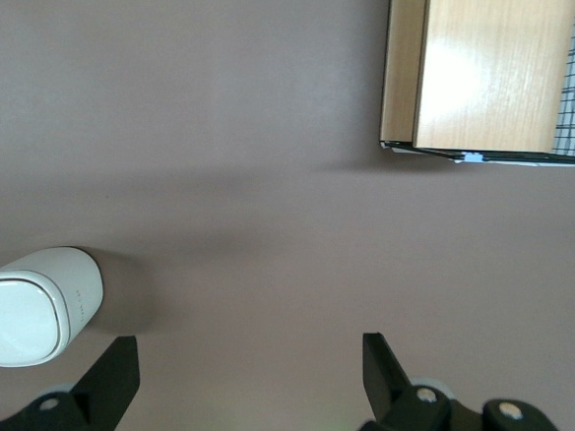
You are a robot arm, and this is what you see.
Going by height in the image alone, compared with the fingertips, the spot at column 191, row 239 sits higher.
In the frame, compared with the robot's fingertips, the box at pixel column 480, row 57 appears higher.
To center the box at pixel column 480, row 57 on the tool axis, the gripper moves 23 cm to the right and 17 cm up.
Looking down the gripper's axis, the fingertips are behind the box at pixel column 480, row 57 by 28 cm.
